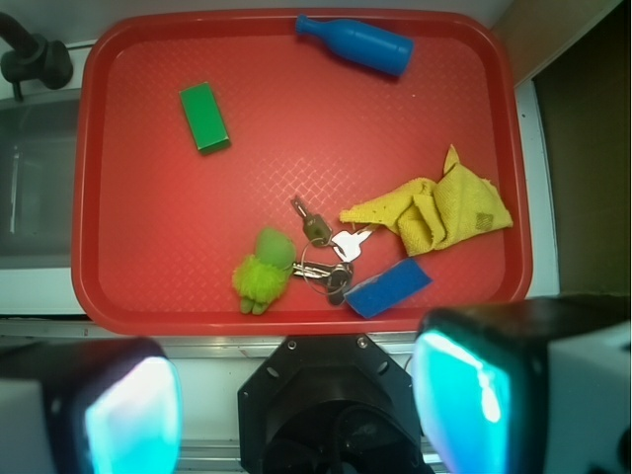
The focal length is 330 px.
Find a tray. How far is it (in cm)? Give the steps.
Location: (332, 132)
Edge pixels: (76, 176), (522, 166)
Size in pixels = √((522 - 76)² + (176 - 166)²) = 446 px
Actual size ≈ 42.3 cm
Distance = focal length · actual size / size in pixels = 330 · 42.3 / 446 = 31.3 cm
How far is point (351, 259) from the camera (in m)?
0.30
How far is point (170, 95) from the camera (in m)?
0.32
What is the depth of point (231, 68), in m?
0.32
